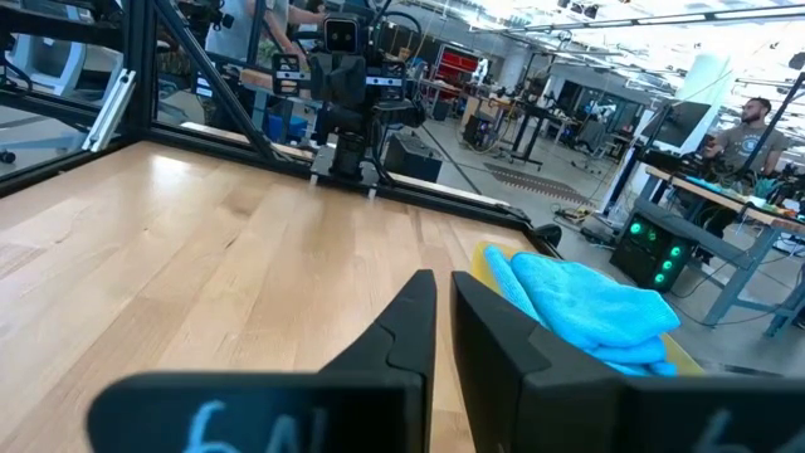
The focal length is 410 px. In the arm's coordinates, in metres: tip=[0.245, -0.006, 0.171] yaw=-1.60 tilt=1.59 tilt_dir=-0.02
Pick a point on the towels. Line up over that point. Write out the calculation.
Towels: pixel (591, 308)
Going straight down, the gripper lands: below the picture
Gap right in the picture ≈ 0.188 m
Gap up in the picture ≈ 0.223 m
Picture right, in the arm's axes = (cos(yaw), sin(yaw)) = (cos(-1.60), sin(-1.60)) = (-0.029, -1.000)
Picture up, in the arm's axes = (-sin(yaw), cos(yaw)) = (1.000, -0.029)
Move = gap right × picture right + gap up × picture up = 0.188 × (-0.029, -1.000) + 0.223 × (1.000, -0.029) = (0.218, -0.194) m
New position = tip + move = (0.245, -0.006) + (0.218, -0.194) = (0.463, -0.200) m
Length of the move = √(0.218² + (-0.194)²) = 0.292 m
Already lined up (within 0.02 m)? 0.292 ≥ 0.02, so no
